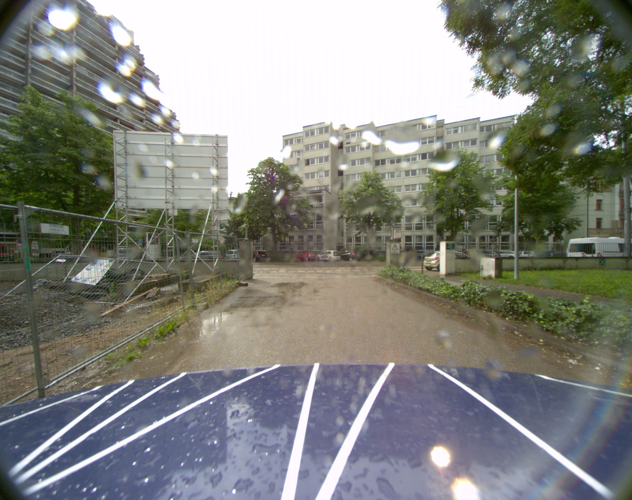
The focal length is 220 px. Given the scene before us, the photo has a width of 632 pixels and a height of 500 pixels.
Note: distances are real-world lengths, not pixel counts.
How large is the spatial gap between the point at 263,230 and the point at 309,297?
94.9ft

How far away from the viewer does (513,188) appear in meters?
6.05

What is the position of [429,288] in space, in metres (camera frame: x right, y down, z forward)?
(3.45, 1.10, 6.84)

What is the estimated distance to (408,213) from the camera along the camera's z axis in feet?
136

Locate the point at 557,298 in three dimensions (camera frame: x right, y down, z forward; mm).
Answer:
(6710, 1290, 6192)

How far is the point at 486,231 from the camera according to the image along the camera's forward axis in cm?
4170

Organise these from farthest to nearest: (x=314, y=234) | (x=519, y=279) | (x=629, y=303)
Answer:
(x=314, y=234) → (x=519, y=279) → (x=629, y=303)

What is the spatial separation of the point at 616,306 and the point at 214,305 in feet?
33.3

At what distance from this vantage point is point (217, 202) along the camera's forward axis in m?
10.3

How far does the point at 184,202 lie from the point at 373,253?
32.5 meters

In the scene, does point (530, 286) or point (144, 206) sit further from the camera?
point (144, 206)

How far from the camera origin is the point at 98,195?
43.3ft

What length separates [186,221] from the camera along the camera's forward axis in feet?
95.5

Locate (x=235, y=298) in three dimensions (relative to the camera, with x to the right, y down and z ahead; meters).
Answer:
(-2.79, 1.56, 7.59)

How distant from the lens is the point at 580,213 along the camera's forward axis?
1654 inches

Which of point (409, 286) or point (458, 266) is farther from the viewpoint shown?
point (458, 266)

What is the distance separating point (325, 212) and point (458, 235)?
24.2 m

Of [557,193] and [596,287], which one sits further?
[596,287]

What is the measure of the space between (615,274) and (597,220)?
50.7m

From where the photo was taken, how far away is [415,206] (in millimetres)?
41123

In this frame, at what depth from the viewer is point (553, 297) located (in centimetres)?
640

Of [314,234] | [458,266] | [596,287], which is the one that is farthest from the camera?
[314,234]

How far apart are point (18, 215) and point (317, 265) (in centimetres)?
3649
